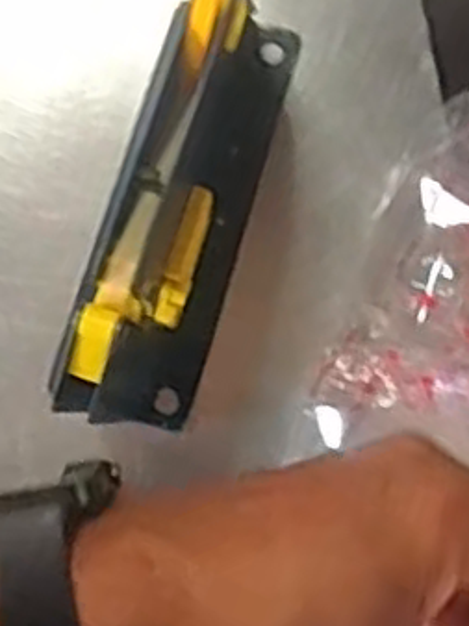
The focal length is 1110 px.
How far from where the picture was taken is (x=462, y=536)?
31.4 cm

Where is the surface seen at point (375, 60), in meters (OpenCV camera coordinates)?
(0.074, -0.133, 0.572)

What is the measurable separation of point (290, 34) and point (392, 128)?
2.90 inches

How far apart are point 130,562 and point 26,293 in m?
0.29

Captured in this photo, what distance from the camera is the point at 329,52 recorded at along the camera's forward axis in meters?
0.57

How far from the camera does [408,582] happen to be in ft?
1.02

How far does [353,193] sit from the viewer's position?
564 mm

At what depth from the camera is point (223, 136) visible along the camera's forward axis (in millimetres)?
569

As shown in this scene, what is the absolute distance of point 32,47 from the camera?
576 millimetres

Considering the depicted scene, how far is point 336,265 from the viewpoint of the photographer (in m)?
0.56

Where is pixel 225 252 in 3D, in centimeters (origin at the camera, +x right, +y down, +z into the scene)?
(-0.5, -3.1, 56.4)

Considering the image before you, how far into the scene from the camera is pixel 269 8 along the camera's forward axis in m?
0.57

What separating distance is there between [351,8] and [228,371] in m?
0.20

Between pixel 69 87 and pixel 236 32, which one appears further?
pixel 69 87

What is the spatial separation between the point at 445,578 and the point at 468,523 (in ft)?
0.05

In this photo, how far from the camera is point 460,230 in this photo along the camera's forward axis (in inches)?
19.51

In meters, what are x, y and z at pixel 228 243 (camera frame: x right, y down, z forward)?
(-0.003, -0.036, 0.564)

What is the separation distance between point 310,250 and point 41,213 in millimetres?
142

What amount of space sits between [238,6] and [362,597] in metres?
0.27
